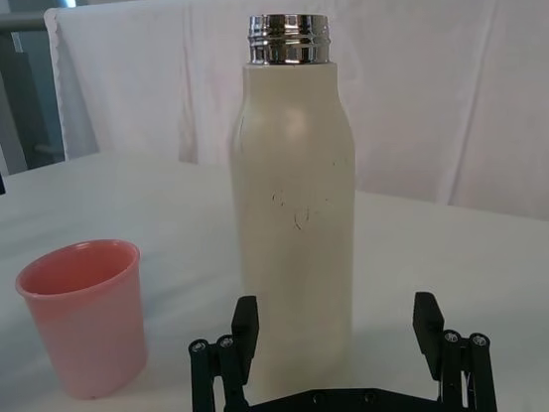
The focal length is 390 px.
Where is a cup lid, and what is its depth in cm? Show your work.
Pixel: (288, 40)
Opposite edges: (249, 39), (329, 39)
Apparent span = 329 − 249 = 80 px
True span ≈ 3.4 cm
Depth = focal length × true span / apparent span = 390 × 3.4 / 80 = 16.6 cm
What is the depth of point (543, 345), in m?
0.284
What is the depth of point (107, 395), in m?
0.249
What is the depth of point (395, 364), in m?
0.271
